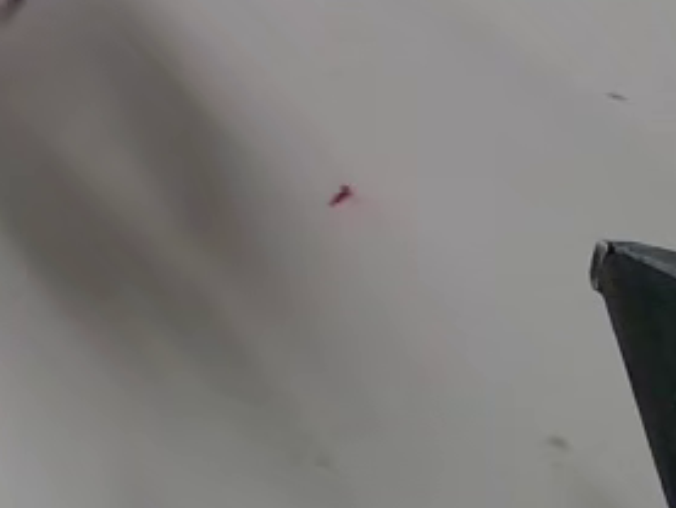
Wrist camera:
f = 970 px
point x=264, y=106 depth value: 24.1 cm
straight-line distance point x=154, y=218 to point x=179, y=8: 7.3 cm
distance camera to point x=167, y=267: 21.3 cm
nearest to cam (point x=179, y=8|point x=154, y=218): point x=154, y=218
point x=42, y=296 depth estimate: 20.8 cm
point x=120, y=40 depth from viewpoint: 25.5 cm
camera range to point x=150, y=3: 26.4 cm
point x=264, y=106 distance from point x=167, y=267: 5.3 cm
